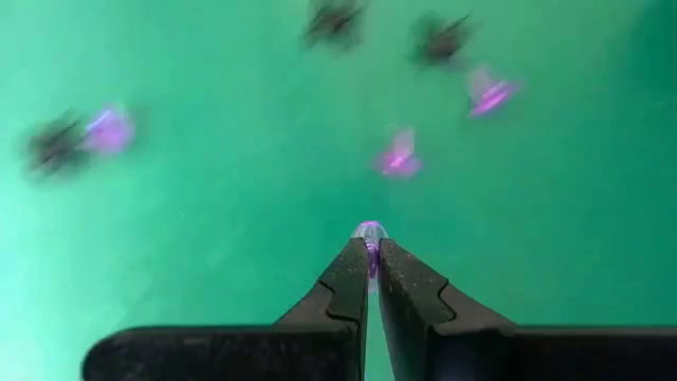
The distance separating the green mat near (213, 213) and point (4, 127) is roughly 11.6cm.
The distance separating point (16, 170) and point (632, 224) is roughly 31.9cm.
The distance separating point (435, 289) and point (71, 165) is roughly 19.3cm.
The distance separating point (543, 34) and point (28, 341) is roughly 30.9cm.
